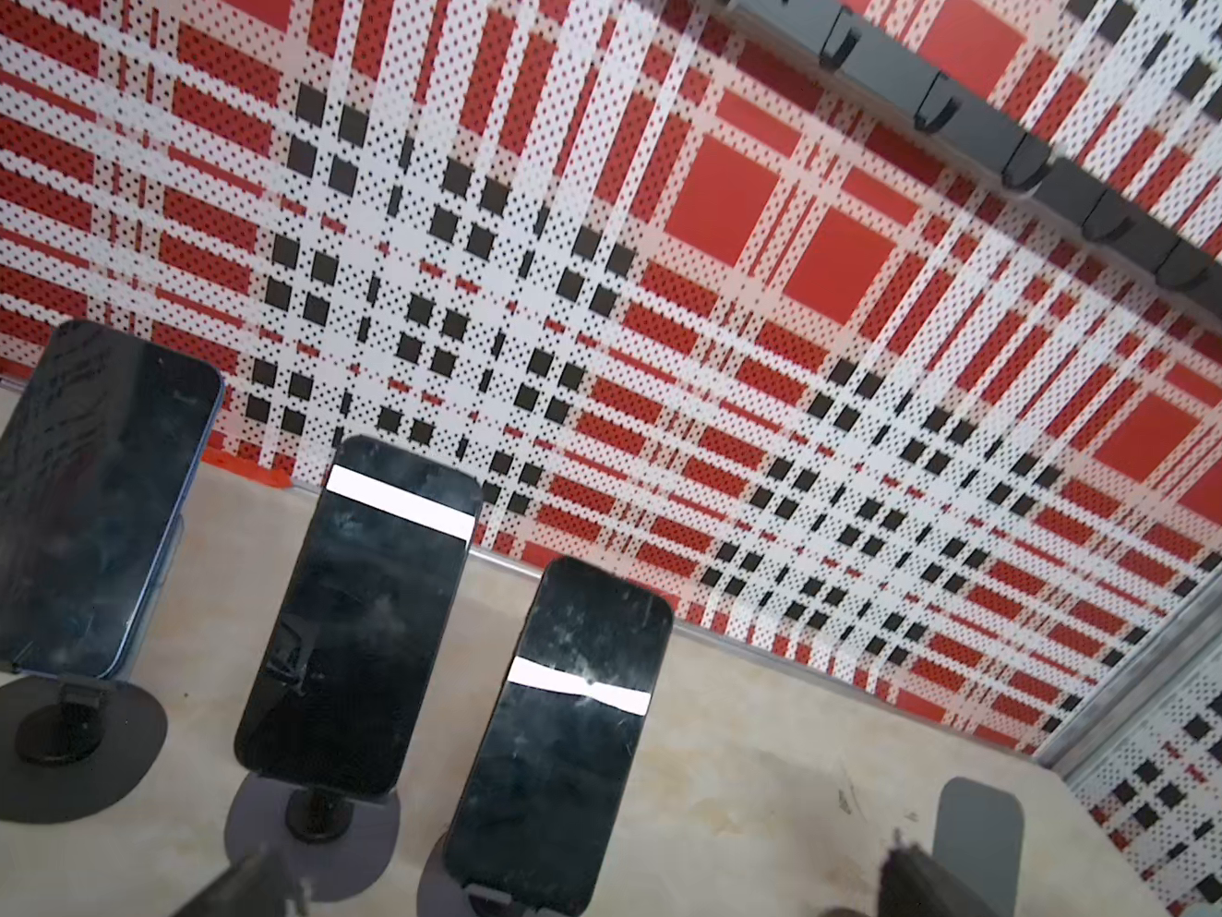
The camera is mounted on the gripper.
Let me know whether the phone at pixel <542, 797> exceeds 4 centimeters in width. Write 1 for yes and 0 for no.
1
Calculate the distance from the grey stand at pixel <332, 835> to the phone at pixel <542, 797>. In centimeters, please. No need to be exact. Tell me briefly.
Around 12 centimeters.
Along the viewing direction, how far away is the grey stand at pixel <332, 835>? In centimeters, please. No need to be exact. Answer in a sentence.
The depth is 32 centimeters.
